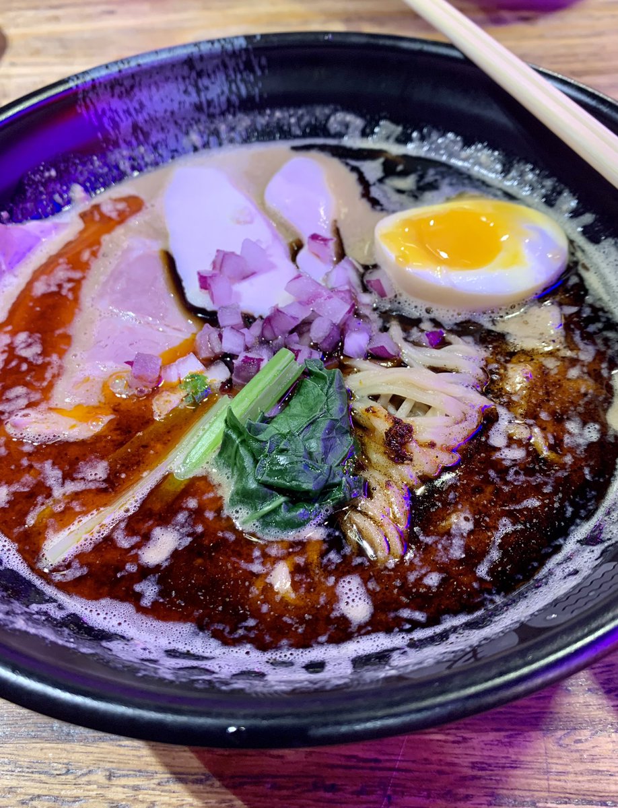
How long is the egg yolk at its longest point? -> About 40 millimetres
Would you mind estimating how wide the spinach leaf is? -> About 38 millimetres
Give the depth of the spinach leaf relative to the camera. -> About 193 millimetres
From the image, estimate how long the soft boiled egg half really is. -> About 56 millimetres
